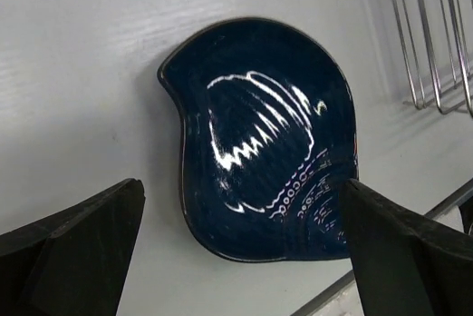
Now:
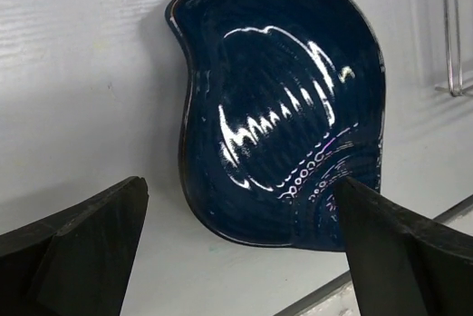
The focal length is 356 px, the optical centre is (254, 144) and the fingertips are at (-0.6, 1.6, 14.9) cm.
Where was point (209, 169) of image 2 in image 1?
[206, 199]
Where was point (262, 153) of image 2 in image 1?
[251, 179]
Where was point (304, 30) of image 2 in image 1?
[279, 71]
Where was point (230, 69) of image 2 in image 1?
[216, 111]
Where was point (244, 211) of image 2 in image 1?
[240, 232]
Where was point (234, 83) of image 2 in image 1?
[220, 122]
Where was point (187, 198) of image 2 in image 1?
[189, 226]
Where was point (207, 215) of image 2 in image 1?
[208, 240]
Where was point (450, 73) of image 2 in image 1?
[413, 88]
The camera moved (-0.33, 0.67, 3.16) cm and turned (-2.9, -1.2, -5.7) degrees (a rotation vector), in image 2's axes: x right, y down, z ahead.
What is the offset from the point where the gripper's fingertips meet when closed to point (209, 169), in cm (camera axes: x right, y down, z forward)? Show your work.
Match in image 1: (206, 199)
Lens distortion: small
Without the rotation = (206, 199) rotated by (2.9, 1.2, 5.7) degrees = (210, 176)
Parallax in y = 176 - 169 = 7 px, too small to triangulate
Depth ≈ 19.2 cm
Right of the camera = (x - centre x) · depth / focal length = (209 - 254) · 19.2 / 356 = -2.4 cm
Down from the camera = (y - centre y) · depth / focal length = (169 - 144) · 19.2 / 356 = 1.3 cm
Offset = (right, down, depth) - fingertips = (-2.4, 1.3, 19.2) - (-0.6, 1.6, 14.9) = (-1.8, -0.3, 4.3) cm
If I closed now, would that point be between the fingertips? no
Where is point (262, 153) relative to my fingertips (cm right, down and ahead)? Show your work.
Match in image 1: (251, 179)
Lens distortion: small
Without the rotation = (251, 179) rotated by (2.9, 1.2, 5.7) degrees = (256, 161)
Parallax in y = 161 - 153 = 8 px, too small to triangulate
Depth ≈ 21.5 cm
Right of the camera = (x - centre x) · depth / focal length = (262 - 254) · 21.5 / 356 = 0.5 cm
Down from the camera = (y - centre y) · depth / focal length = (153 - 144) · 21.5 / 356 = 0.5 cm
Offset = (right, down, depth) - fingertips = (0.5, 0.5, 21.5) - (-0.6, 1.6, 14.9) = (1.1, -1.1, 6.6) cm
If I closed now, would that point be between the fingertips? no
